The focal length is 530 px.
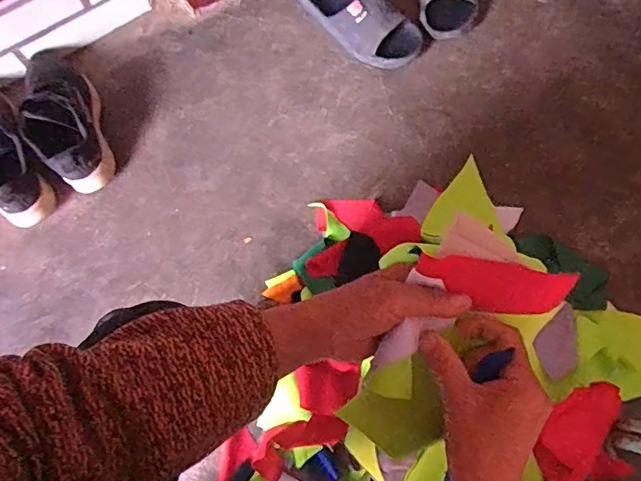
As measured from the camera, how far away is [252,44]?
39.23 inches

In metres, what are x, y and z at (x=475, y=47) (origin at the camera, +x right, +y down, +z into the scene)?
(0.281, -0.349, 0.967)

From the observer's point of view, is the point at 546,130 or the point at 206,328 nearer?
the point at 206,328

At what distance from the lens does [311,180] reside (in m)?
0.909

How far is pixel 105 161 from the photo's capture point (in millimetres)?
872

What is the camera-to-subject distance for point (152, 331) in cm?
37.1

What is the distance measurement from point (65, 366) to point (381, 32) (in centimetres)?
79.9

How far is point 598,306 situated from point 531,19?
545mm

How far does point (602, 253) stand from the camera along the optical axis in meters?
0.881

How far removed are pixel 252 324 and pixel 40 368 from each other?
0.442 feet

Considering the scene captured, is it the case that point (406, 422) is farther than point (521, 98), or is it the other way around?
point (521, 98)

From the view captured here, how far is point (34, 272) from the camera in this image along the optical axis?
33.78 inches

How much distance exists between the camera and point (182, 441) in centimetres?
35.3

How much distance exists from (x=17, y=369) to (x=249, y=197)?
60.1cm

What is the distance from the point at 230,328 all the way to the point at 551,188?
2.411 feet

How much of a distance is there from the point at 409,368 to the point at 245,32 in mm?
804

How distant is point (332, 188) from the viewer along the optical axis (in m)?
0.914

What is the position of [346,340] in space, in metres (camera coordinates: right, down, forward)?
(0.019, 0.073, 0.384)

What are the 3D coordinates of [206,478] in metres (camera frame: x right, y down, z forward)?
(-0.167, 0.349, 0.771)

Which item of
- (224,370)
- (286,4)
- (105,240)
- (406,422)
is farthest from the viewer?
(286,4)

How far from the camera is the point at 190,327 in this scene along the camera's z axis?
371mm

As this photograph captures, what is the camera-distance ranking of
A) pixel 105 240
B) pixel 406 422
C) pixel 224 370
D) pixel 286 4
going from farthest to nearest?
pixel 286 4 > pixel 105 240 > pixel 406 422 > pixel 224 370

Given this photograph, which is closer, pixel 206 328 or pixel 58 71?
pixel 206 328
